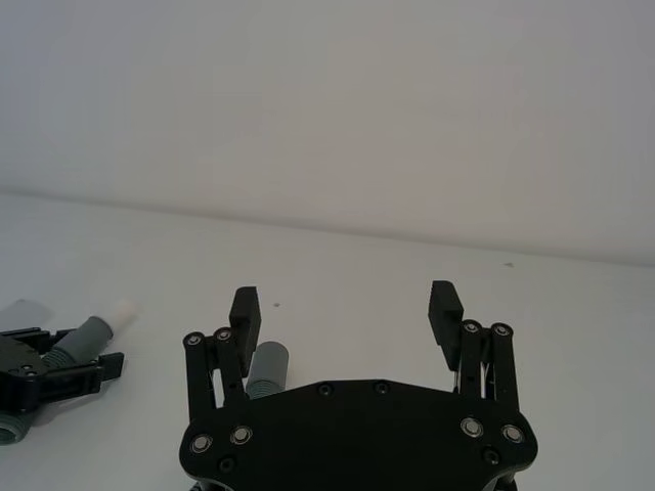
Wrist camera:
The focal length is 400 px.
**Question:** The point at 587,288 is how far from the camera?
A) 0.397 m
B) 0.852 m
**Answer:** A)

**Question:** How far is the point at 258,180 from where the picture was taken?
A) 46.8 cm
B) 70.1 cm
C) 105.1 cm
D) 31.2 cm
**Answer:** A)

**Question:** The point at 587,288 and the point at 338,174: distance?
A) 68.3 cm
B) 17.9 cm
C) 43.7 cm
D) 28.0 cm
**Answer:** D)

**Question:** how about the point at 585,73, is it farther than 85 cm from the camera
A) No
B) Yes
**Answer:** A)

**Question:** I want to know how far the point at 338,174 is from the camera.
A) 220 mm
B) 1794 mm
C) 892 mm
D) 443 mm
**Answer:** D)

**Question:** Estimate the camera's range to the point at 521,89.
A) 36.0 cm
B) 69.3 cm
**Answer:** A)

